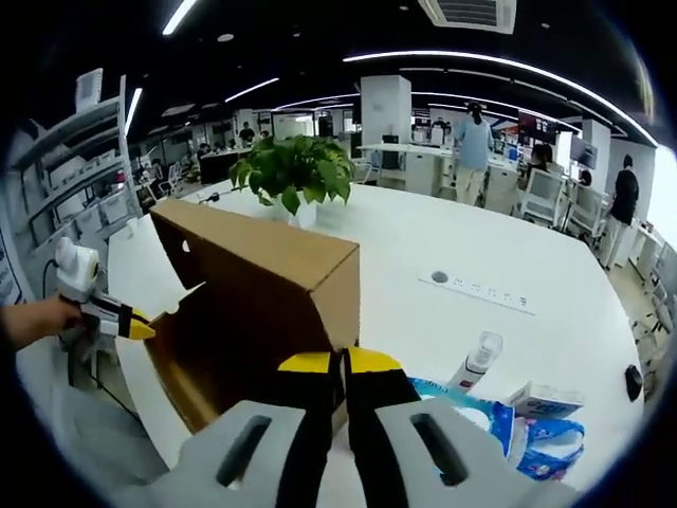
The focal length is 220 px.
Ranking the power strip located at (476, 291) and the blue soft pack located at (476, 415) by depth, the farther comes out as the power strip.
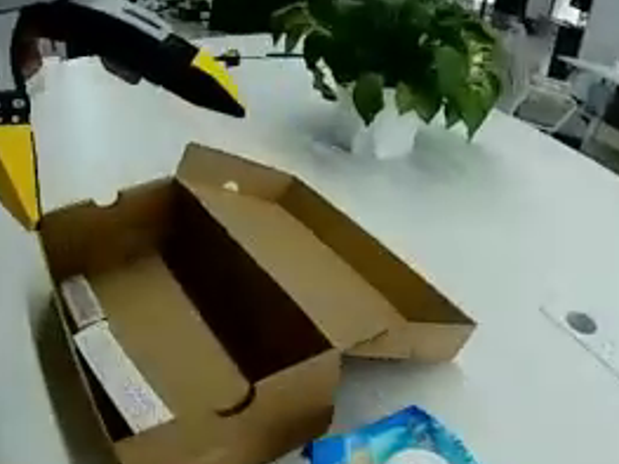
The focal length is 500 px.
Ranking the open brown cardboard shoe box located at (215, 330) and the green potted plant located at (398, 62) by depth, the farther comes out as the green potted plant.
